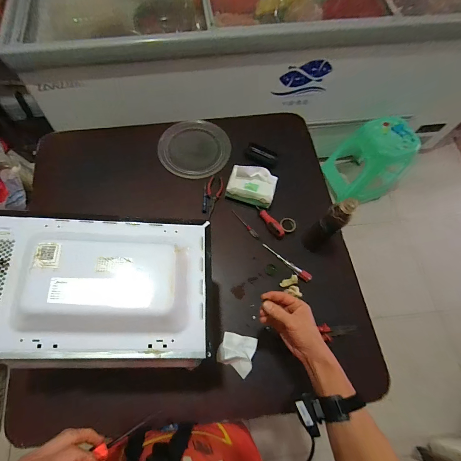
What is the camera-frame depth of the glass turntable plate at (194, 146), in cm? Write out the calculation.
Edges: (157, 149), (231, 149)
Physical size across the view ≈ 25.8 cm
Apparent size = 231 − 157 = 74 px
Focal length ≈ 250 px
Depth = focal length × physical size / apparent size = 250 × 25.8 / 74 = 87.2 cm
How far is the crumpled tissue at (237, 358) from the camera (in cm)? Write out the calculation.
Edges: (252, 337), (242, 378)
Physical size across the view ≈ 10.8 cm
Apparent size = √((252 − 242)² + (378 − 337)²) = 42 px
Depth = focal length × physical size / apparent size = 250 × 10.8 / 42 = 64.3 cm
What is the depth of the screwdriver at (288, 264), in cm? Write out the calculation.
Edges: (262, 246), (311, 279)
Physical size across the view ≈ 17.4 cm
Apparent size = √((311 − 262)² + (279 − 246)²) = 59 px
Depth = focal length × physical size / apparent size = 250 × 17.4 / 59 = 73.7 cm
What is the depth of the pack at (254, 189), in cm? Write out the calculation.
Edges: (229, 177), (275, 192)
Physical size across the view ≈ 14.8 cm
Apparent size = √((275 − 229)² + (192 − 177)²) = 48 px
Depth = focal length × physical size / apparent size = 250 × 14.8 / 48 = 77.1 cm
